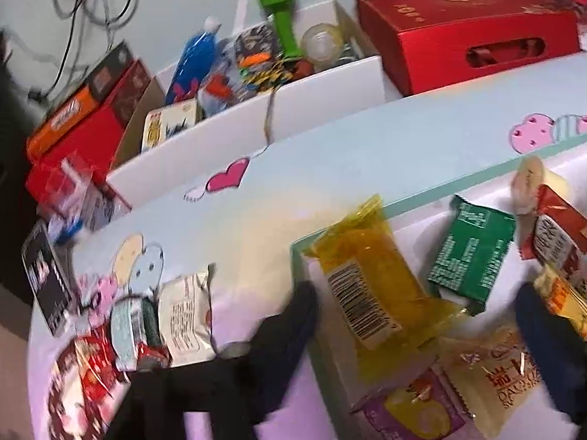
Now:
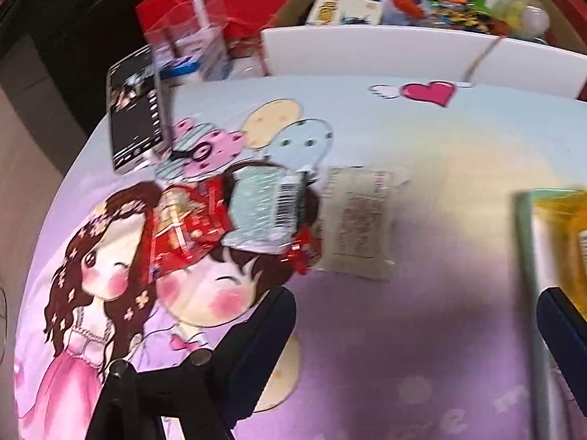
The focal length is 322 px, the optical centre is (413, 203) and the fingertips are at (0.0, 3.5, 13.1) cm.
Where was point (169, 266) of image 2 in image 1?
[97, 396]
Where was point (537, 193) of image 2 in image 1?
[297, 244]
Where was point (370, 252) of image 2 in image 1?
[195, 346]
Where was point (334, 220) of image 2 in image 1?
[167, 328]
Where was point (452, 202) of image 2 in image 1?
[249, 276]
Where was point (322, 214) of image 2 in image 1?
[160, 327]
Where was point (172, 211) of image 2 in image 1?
[82, 357]
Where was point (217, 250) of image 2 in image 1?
[120, 375]
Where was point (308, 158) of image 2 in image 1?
[153, 281]
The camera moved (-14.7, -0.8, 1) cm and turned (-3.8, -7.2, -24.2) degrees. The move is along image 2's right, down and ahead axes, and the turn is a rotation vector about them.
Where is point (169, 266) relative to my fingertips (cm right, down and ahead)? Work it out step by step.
Same point in image 1: (97, 396)
Lens distortion: too large to triangulate
Depth by eye ≈ 18.0 cm
Right of the camera ≈ -17.6 cm
Down from the camera ≈ 4.5 cm
From the fingertips = (right, down, depth) − fingertips = (-17.6, 4.5, 18.0) − (0.0, 3.5, 13.1) = (-17.6, 1.0, 4.9) cm
If I closed now, would that point be between the fingertips? no
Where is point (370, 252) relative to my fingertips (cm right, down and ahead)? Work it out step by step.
Same point in image 1: (195, 346)
Lens distortion: too large to triangulate
Depth by eye ≈ 20.9 cm
Right of the camera = (x − centre x) × depth / focal length = (370 − 413) × 20.9 / 322 = -2.8 cm
Down from the camera = (y − centre y) × depth / focal length = (252 − 203) × 20.9 / 322 = 3.2 cm
From the fingertips = (right, down, depth) − fingertips = (-2.8, 3.2, 20.9) − (0.0, 3.5, 13.1) = (-2.8, -0.3, 7.8) cm
If I closed now, would that point be between the fingertips? no
